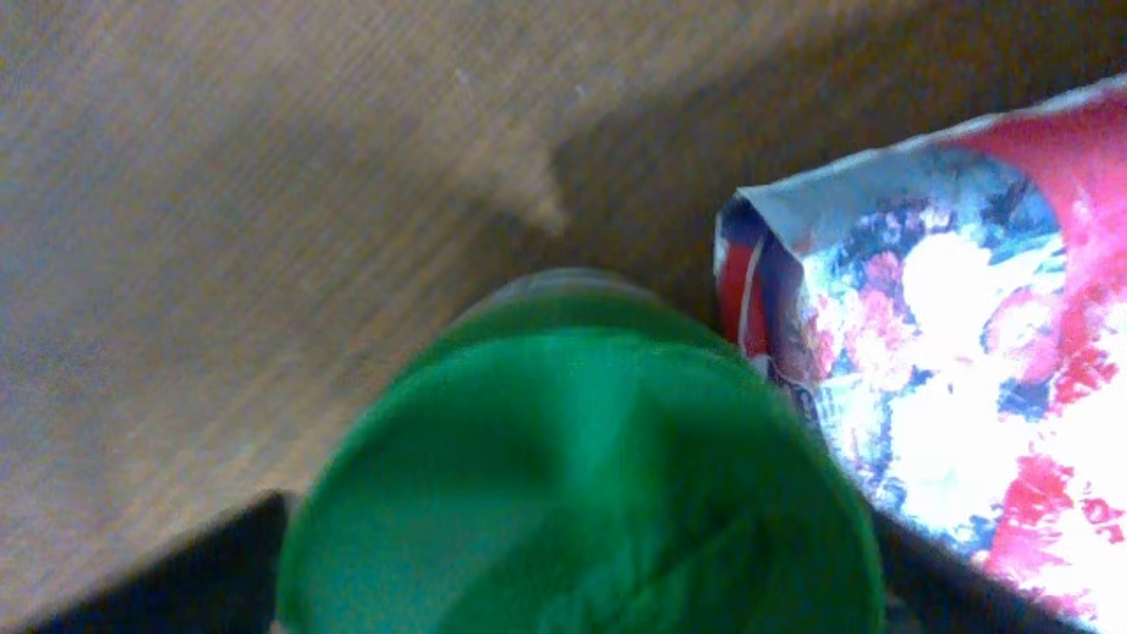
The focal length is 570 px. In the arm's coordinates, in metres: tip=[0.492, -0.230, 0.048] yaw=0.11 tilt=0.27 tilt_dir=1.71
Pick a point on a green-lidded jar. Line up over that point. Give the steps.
Green-lidded jar: at (576, 485)
Spot straight below the gripper: (557, 524)
Error right in the picture ~ 0.002 m
Error up in the picture ~ 0.019 m
Picture right, in the arm's axes = (cos(yaw), sin(yaw)) = (cos(0.11), sin(0.11)) = (0.994, 0.110)
Picture up, in the arm's axes = (-sin(yaw), cos(yaw)) = (-0.110, 0.994)
Move = error right * picture right + error up * picture up = 0.002 * (0.994, 0.110) + 0.019 * (-0.110, 0.994) = (0.000, 0.019) m
Goal = tip + move = (0.492, -0.230) + (0.000, 0.019) = (0.492, -0.211) m
Length of the move = sqrt(0.000**2 + 0.019**2) = 0.019 m
Lined up before the move (within 0.02 m)? 0.019 < 0.02, so yes
